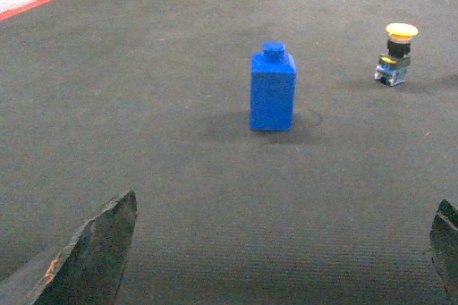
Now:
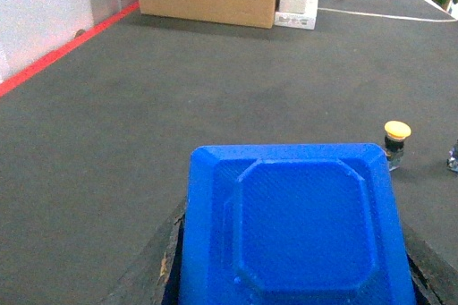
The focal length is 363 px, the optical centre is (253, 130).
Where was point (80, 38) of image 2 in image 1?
[42, 0]
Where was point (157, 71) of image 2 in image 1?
[126, 20]
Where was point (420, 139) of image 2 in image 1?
[425, 59]
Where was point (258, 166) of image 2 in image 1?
moved
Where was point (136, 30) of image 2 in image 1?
out of view
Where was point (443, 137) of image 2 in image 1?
[449, 58]
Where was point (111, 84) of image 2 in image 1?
[72, 31]
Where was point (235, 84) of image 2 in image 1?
[214, 27]
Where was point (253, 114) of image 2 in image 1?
[234, 48]
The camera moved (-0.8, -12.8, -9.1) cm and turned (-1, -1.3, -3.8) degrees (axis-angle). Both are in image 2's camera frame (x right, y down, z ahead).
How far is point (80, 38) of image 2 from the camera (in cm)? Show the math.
In image 1: (42, 0)
Lens distortion: small
Without the rotation = (42, 0) rotated by (1, 1.3, 3.8) degrees = (61, -19)
Shift in y = -19 - 38 = -57 px
Pixels from centre = -19 - 130 = -149 px
Depth = (focal length * move down - pixels from centre * move ahead) / shift = (363 * (-12.8) - (-149) * (-9.1)) / (-57) = (-4646.4 - 1355.9) / (-57) = -6002.3 / (-57) = 105.3 cm
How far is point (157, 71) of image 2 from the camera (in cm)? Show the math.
In image 1: (126, 20)
Lens distortion: small
Without the rotation = (126, 20) rotated by (1, 1.3, 3.8) degrees = (142, 6)
Shift in y = 6 - 71 = -65 px
Pixels from centre = 6 - 130 = -124 px
Depth = (focal length * move down - pixels from centre * move ahead) / shift = (363 * (-12.8) - (-124) * (-9.1)) / (-65) = (-4646.4 - 1128.4) / (-65) = -5774.8 / (-65) = 88.8 cm
